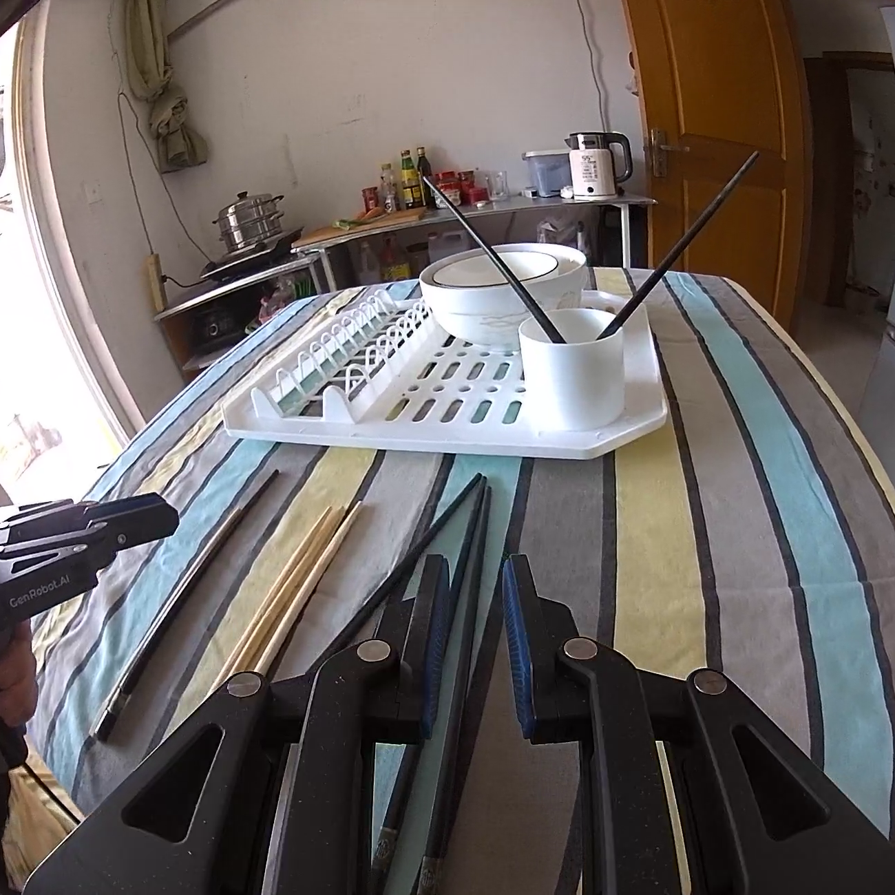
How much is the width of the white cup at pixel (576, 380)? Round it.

6 cm.

